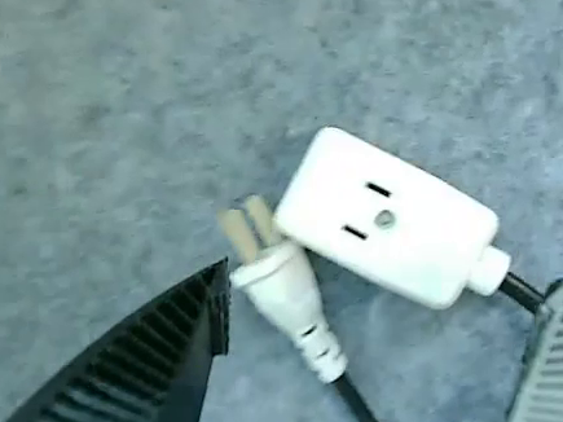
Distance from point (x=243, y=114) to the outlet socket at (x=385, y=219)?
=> Roughly 5.1 centimeters.
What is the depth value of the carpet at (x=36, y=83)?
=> Roughly 17.5 centimeters.
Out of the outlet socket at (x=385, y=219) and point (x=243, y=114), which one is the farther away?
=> Point (x=243, y=114).
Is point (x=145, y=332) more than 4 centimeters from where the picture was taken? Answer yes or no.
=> Yes.
